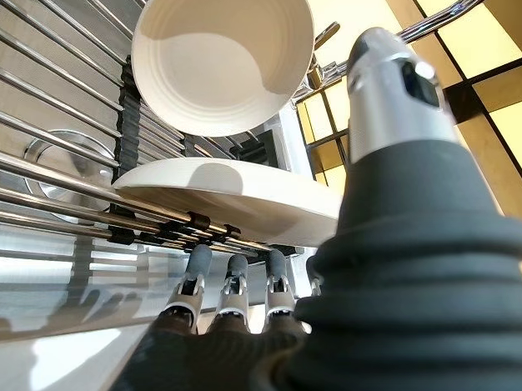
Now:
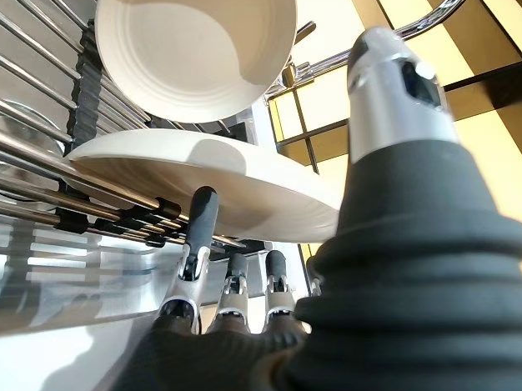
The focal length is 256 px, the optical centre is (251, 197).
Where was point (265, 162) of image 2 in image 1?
[272, 181]
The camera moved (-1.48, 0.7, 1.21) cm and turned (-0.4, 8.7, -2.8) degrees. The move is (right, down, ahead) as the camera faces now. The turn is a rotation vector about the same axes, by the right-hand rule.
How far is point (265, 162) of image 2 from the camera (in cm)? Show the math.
In image 1: (272, 181)
Lens distortion: small
With the camera's turn undone = (272, 181) rotated by (0.4, -8.7, 2.8) degrees = (234, 179)
Parallax in x = 234 - 265 = -31 px
Pixels from centre = 234 - 251 = -17 px
Depth = (focal length * move right - pixels from centre * move ahead) / parallax = (256 * (-1.48) - (-17) * 1.21) / (-31) = (-378.88 - (-20.57)) / (-31) = -358.31 / (-31) = 11.6 cm
